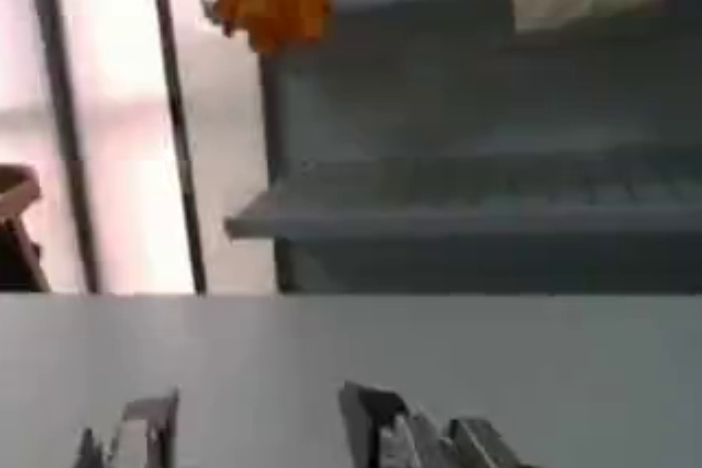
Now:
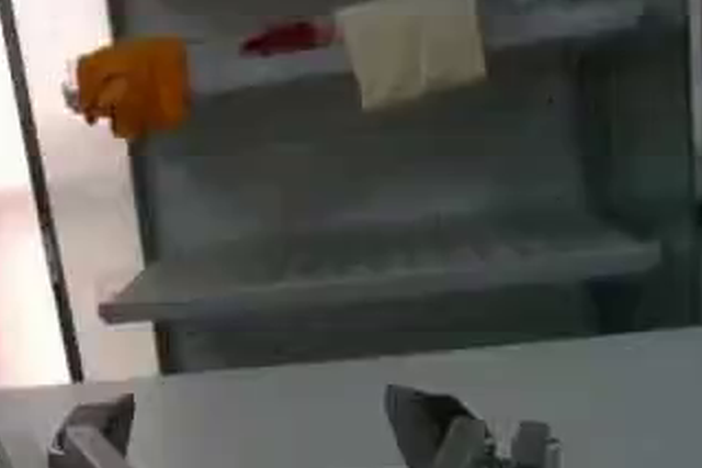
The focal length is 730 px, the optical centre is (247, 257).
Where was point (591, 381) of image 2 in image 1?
out of view
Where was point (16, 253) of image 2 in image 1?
[145, 162]
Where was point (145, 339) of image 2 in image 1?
[265, 255]
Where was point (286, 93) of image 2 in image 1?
[430, 10]
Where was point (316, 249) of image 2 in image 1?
[448, 177]
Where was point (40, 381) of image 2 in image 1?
[163, 288]
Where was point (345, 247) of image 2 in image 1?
[479, 177]
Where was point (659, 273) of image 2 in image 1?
out of view
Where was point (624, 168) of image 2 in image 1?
out of view
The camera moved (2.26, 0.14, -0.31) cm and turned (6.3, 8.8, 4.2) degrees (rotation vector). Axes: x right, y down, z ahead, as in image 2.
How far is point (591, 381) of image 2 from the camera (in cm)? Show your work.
Match in image 1: out of view, so can't triangulate
Depth by eye: about 53.1 cm
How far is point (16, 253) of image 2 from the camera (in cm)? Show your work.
Match in image 1: (145, 162)
Lens distortion: small
Corrected for the turn = (145, 162) rotated by (-6.3, -8.8, -4.2) degrees = (25, 253)
Parallax in x = 25 - 16 = 9 px, too small to triangulate
Depth by eye: about 192.9 cm
